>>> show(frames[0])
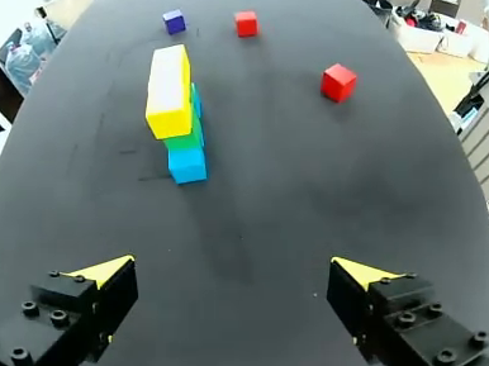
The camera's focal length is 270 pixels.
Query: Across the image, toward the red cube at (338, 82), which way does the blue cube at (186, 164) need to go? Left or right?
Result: Right.
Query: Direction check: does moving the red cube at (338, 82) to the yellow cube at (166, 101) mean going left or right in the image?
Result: Left.
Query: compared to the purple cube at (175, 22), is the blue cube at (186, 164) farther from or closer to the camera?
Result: Closer.
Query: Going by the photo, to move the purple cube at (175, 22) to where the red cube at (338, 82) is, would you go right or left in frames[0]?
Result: Right.
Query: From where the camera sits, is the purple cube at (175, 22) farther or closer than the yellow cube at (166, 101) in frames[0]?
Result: Farther.
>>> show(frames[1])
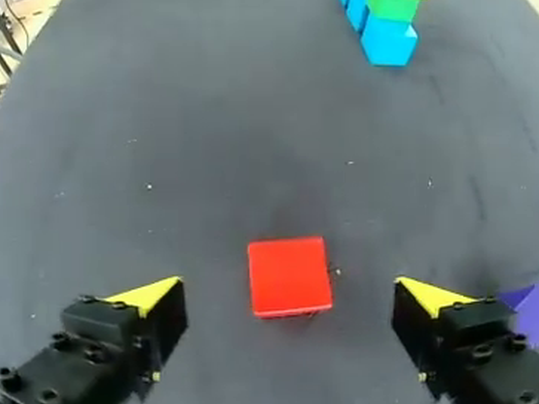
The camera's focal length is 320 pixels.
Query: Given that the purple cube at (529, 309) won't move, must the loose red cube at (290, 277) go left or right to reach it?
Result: Right.
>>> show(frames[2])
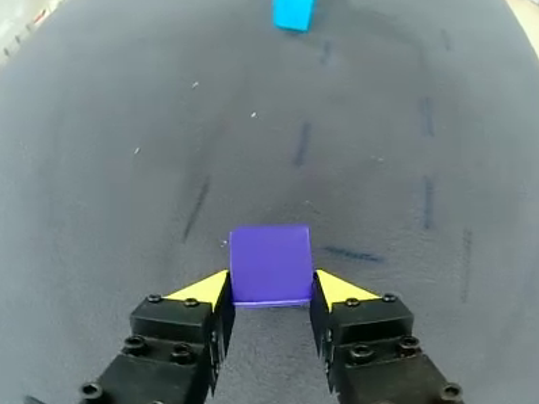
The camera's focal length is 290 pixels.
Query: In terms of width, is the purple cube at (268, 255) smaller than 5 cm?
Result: Yes.
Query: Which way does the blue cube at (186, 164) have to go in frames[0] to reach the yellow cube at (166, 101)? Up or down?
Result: Up.
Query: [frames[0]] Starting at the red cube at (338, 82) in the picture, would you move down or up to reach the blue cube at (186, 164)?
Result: Down.
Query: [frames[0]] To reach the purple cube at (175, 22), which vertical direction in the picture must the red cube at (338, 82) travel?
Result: Up.
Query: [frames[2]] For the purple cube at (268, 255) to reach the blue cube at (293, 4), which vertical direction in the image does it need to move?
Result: Up.
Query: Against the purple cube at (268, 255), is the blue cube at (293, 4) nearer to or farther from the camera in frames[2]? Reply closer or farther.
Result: Farther.
